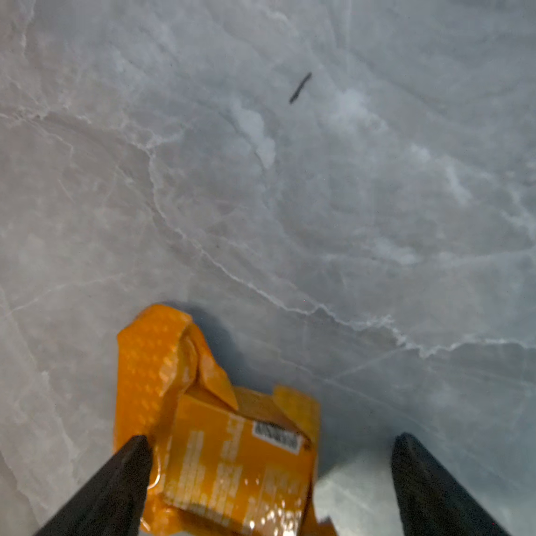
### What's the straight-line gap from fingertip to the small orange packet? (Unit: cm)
1.4

